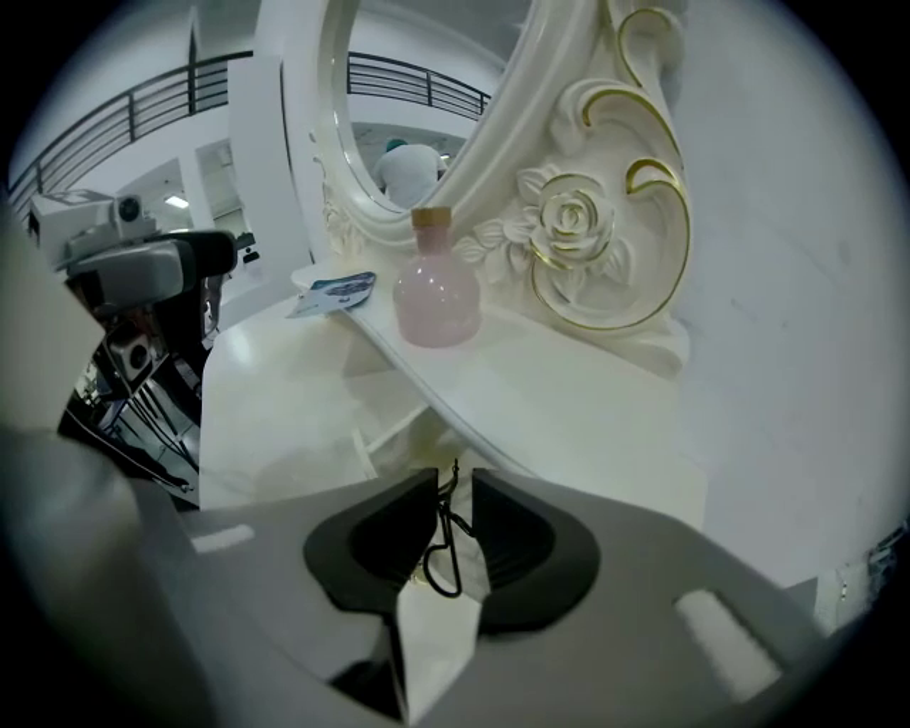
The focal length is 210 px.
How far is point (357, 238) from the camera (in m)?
0.373
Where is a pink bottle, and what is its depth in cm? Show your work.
Location: (437, 293)
Edge pixels: (437, 206), (437, 347)
Span in pixels = 347 - 206 = 141 px
Physical span ~ 10.8 cm
Distance = focal length * physical span / span in pixels = 210 * 10.8 / 141 = 16.1 cm
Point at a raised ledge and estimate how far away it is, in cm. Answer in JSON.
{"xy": [570, 397], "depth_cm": 13.7}
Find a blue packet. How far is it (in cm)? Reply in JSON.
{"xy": [330, 293], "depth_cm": 28.2}
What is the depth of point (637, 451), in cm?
10.2
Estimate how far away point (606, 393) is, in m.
0.137
